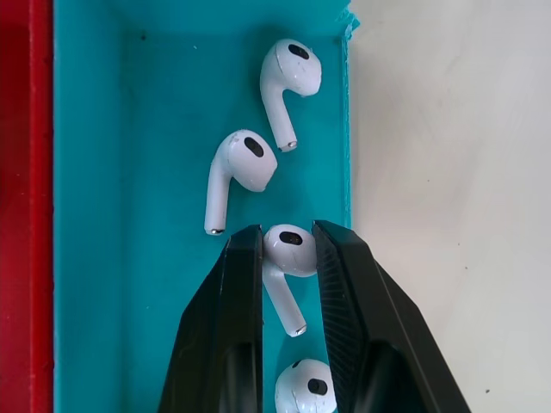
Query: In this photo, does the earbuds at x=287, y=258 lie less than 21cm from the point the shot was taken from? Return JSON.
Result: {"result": true}
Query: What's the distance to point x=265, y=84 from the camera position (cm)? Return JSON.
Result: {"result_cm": 12.0}
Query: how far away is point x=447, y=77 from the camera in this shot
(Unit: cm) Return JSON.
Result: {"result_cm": 13.8}
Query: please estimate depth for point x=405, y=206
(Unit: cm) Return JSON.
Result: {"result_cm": 13.6}
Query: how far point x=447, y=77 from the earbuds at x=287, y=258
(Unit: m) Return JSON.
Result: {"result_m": 0.105}
